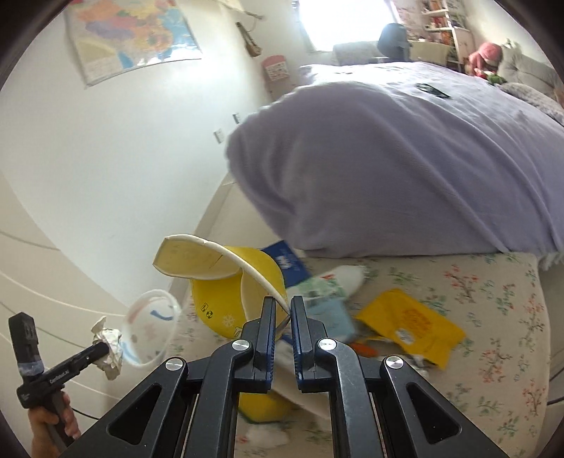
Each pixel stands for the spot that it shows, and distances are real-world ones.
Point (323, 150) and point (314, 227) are 4.3 inches apart.
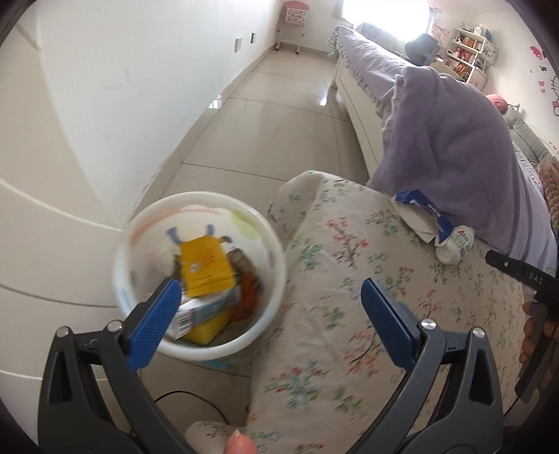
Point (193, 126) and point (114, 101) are 17.7 inches apart.
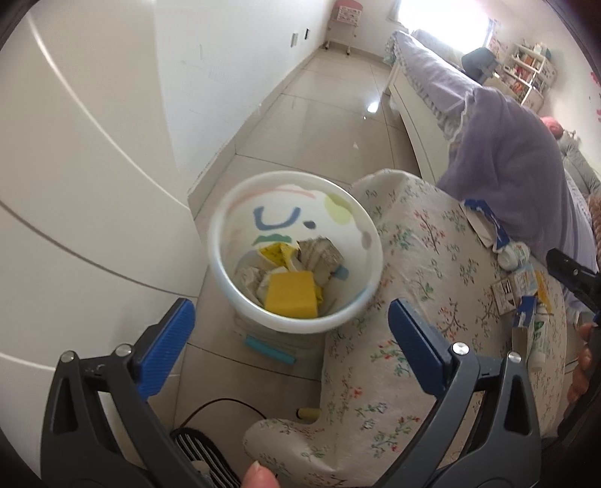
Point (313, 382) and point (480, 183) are 20.5 inches apart.
